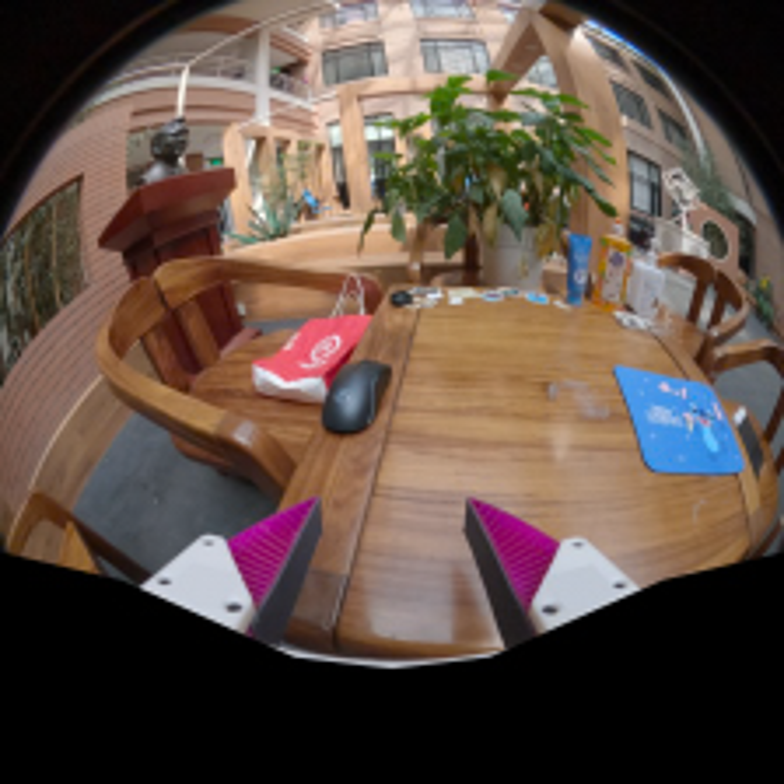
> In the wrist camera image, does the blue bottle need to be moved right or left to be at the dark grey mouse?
left
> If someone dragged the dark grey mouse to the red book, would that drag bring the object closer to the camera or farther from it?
farther
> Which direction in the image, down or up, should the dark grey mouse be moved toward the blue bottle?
up
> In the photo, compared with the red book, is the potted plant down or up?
up
